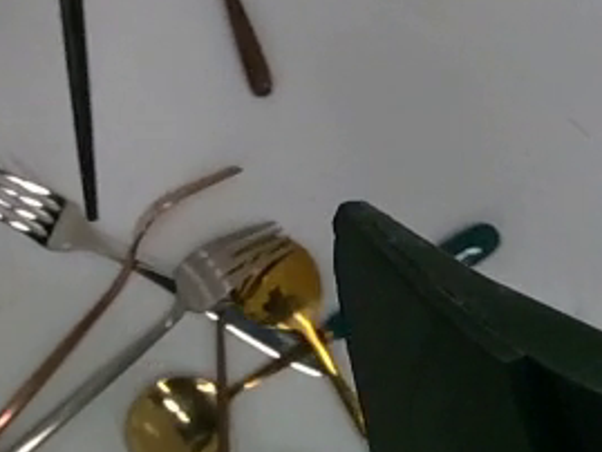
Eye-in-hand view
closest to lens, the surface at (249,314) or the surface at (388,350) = the surface at (388,350)
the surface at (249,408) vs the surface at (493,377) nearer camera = the surface at (493,377)
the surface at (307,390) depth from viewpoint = 40.4 centimetres
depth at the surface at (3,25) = 45.3 centimetres
